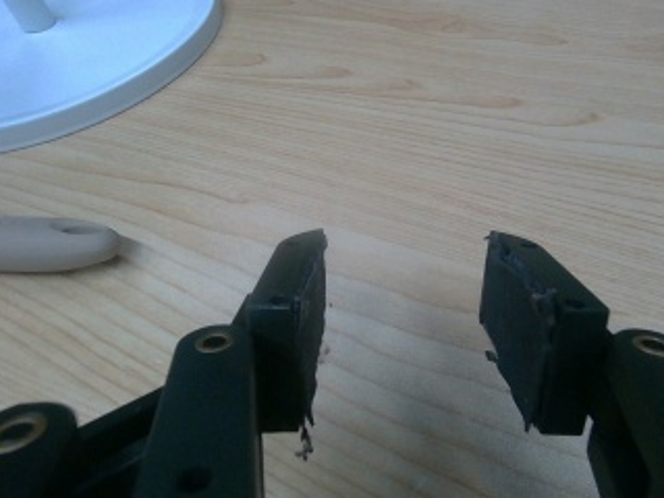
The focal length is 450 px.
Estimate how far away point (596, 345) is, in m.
0.073
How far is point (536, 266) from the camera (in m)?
0.084
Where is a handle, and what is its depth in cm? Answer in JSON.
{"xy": [11, 243], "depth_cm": 15.1}
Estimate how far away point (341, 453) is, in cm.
11.9
